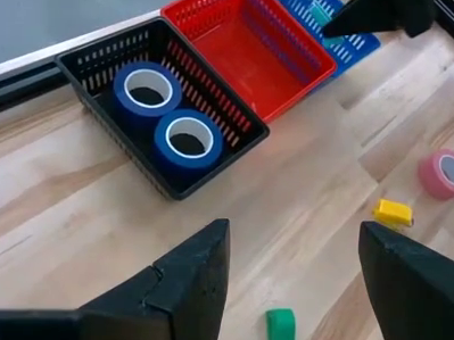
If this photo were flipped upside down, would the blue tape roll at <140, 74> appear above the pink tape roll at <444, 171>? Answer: no
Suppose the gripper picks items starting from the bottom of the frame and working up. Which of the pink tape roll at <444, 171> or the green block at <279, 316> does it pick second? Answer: the pink tape roll
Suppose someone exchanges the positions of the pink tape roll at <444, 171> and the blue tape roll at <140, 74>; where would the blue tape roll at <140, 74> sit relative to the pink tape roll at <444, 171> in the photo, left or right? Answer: right
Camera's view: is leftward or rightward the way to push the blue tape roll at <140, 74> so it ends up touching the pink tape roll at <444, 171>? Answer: rightward
